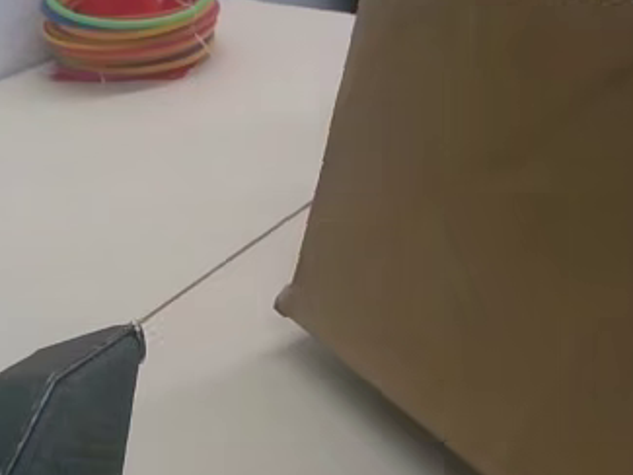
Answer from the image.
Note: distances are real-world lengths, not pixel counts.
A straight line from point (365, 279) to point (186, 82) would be 456 mm long.
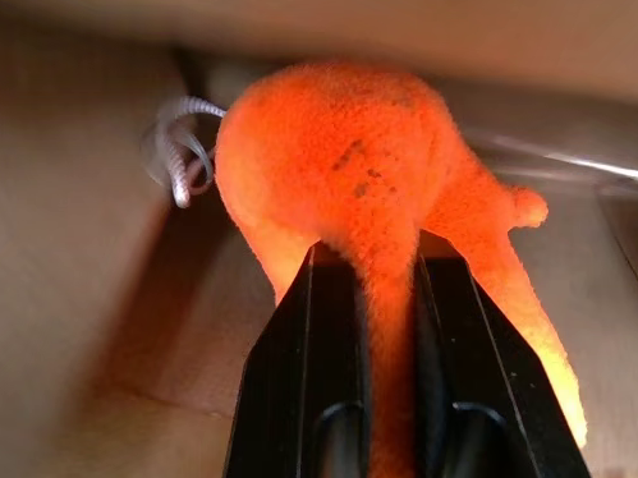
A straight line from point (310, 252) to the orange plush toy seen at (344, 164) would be 17 mm long.
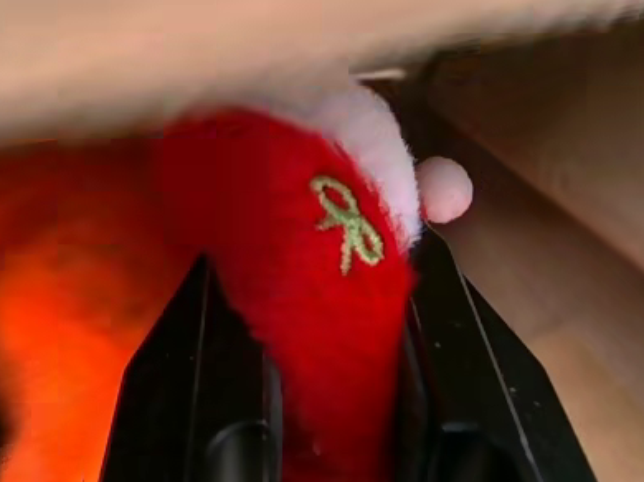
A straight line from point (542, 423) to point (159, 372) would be 36 mm long.
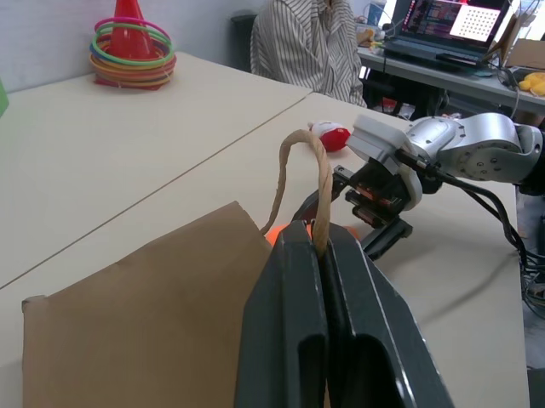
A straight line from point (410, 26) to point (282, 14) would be 535 mm long.
